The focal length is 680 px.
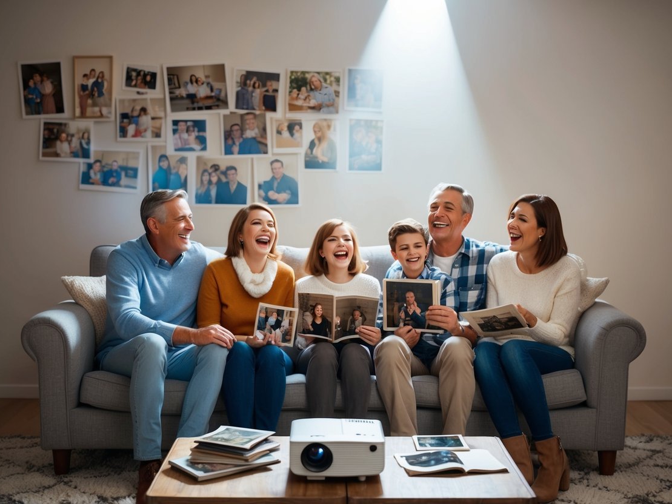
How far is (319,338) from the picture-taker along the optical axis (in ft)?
9.25

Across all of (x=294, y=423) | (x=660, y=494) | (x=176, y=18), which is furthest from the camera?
(x=176, y=18)

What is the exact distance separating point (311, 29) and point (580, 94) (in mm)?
1527

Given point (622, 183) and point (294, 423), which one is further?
point (622, 183)

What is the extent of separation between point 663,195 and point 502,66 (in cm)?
115

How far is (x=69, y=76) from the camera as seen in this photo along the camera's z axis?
12.0 feet

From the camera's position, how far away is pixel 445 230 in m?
3.03

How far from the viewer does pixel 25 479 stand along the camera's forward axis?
2.59 meters

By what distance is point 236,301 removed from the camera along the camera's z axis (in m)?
2.89

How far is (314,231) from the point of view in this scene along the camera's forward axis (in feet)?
12.3

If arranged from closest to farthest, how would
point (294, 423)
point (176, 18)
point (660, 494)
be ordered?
point (294, 423) < point (660, 494) < point (176, 18)

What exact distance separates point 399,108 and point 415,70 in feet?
0.75

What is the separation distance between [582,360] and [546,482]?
52 cm

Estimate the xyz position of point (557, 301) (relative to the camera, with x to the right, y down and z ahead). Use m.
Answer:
(0.91, 0.20, 2.80)

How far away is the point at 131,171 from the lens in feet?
12.1

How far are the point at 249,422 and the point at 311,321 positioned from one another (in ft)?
1.52

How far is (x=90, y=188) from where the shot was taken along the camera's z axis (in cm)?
370

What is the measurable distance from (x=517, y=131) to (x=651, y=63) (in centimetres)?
82

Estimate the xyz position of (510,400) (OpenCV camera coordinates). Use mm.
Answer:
(668, 569, 2601)

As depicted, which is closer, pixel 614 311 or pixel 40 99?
pixel 614 311

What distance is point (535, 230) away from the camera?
2.86 m

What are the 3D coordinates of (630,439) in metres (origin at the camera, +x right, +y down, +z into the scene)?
(1.35, 0.86, 3.13)
